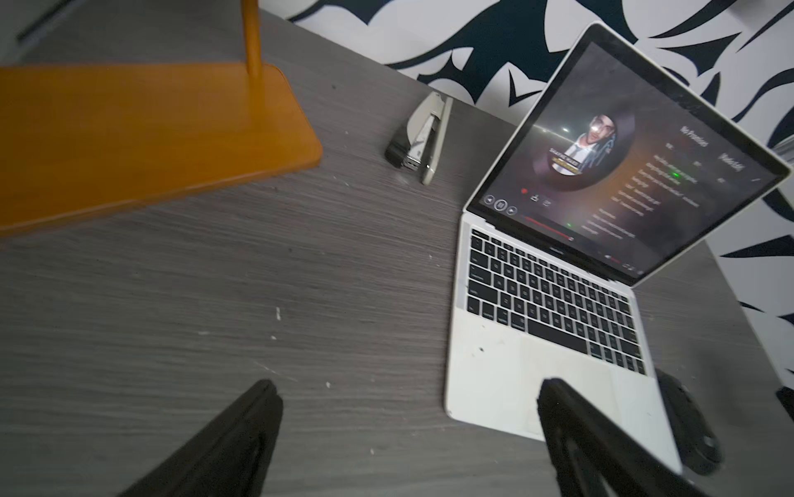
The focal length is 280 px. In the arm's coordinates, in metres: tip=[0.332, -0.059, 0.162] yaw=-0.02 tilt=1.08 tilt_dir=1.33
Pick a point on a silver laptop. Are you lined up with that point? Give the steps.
Silver laptop: at (624, 168)
Spot straight below the gripper: (334, 413)
Error right in the image: about 0.270 m
Error up in the image: about 0.217 m
Image right, in the arm's axes = (cos(yaw), sin(yaw)) = (cos(-0.02), sin(-0.02)) = (1.000, -0.020)
Image up, in the arm's axes = (-sin(yaw), cos(yaw)) = (0.020, 1.000)
Move = error right * image right + error up * image up = 0.270 * (1.000, -0.020) + 0.217 * (0.020, 1.000) = (0.274, 0.212) m
New position = tip + move = (0.332, -0.059) + (0.274, 0.212) = (0.606, 0.153) m
Length of the move = sqrt(0.274^2 + 0.212^2) = 0.346 m
Lined up (within 0.02 m)? 0.346 >= 0.02, so no
